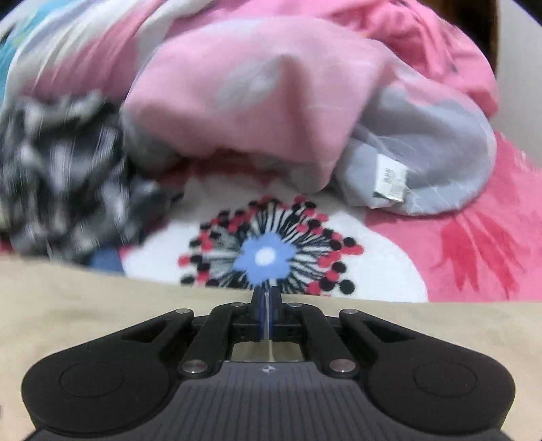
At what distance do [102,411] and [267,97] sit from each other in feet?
0.582

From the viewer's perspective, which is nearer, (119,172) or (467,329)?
(467,329)

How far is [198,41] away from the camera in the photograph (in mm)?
151

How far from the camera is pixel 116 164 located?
217mm

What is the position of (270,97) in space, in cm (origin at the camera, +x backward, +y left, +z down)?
(-15.3, -0.1, -9.1)

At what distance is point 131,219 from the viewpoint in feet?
0.674

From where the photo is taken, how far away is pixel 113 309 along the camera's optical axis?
0.137 m

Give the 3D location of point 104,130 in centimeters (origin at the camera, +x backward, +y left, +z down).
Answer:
(-21.5, 17.9, -11.2)

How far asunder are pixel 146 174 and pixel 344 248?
20.0 cm

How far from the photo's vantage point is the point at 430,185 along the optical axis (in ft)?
0.675

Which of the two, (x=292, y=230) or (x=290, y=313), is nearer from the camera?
(x=290, y=313)

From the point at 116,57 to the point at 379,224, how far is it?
0.366 meters

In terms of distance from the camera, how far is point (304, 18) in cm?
17.5

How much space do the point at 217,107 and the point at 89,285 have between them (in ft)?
0.524

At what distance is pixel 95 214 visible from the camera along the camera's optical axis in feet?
0.681

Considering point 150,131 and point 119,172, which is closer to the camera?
point 150,131

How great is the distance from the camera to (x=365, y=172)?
0.192m
